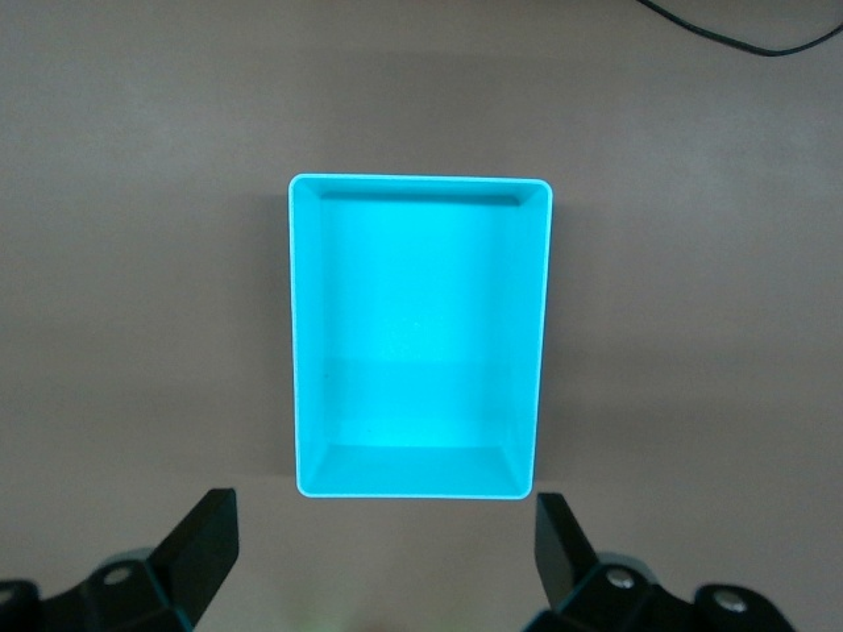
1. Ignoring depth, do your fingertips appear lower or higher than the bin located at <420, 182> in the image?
Lower.
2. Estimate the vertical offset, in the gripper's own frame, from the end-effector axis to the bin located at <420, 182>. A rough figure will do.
Up: 0.15 meters.
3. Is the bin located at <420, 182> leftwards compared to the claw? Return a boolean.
False
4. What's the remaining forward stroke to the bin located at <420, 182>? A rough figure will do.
Roughly 0.34 meters.
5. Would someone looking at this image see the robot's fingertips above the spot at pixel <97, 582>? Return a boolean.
True.
